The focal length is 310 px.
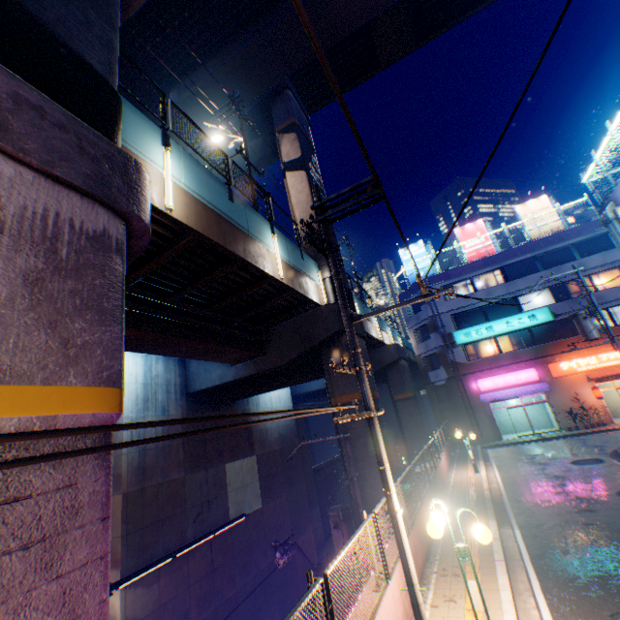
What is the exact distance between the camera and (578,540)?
28.3 ft

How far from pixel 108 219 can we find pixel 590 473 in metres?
20.1

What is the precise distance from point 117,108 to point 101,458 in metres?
6.10

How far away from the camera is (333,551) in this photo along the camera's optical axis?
2595 cm

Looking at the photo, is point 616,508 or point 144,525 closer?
point 616,508

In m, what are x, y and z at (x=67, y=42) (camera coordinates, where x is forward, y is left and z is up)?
(5.32, 4.16, 4.59)

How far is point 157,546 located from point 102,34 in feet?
56.7

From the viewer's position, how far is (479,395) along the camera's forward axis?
2717 cm

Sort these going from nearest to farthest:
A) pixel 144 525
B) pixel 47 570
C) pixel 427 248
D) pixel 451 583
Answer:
pixel 47 570 → pixel 451 583 → pixel 144 525 → pixel 427 248

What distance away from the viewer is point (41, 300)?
3672 millimetres

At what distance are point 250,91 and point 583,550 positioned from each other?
25581 millimetres

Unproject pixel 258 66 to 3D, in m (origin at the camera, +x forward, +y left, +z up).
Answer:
(18.34, 3.07, 14.42)

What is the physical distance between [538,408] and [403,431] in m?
13.2

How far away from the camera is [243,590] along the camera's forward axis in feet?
53.8

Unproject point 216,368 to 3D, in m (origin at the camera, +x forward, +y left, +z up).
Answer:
(16.70, 5.04, -3.16)

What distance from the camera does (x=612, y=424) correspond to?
74.3ft

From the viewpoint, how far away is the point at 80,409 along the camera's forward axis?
12.1 feet

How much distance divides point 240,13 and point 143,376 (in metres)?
20.3

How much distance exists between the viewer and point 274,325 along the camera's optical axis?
16.5 meters

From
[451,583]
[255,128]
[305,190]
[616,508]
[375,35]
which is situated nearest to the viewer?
[451,583]

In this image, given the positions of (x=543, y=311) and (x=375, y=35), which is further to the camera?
(x=543, y=311)

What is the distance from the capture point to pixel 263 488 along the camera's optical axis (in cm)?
2030

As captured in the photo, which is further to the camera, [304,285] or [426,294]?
[304,285]
